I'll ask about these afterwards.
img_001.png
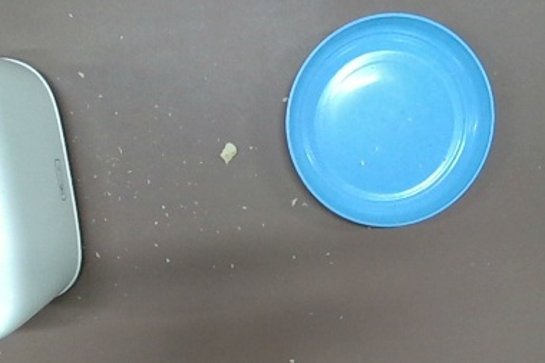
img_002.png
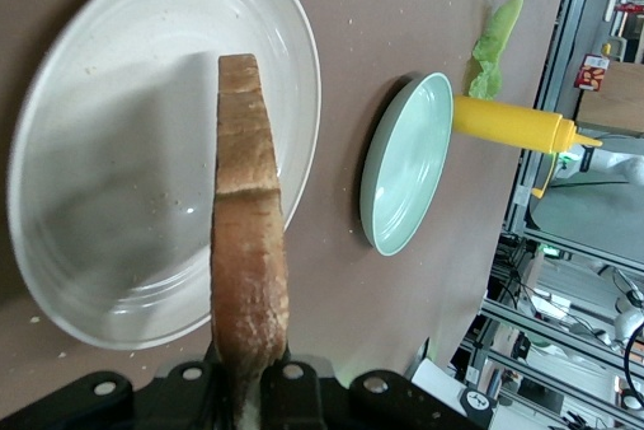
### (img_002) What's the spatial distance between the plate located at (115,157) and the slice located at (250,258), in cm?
That's roughly 12.9 cm.

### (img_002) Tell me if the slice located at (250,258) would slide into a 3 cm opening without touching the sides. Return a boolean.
True

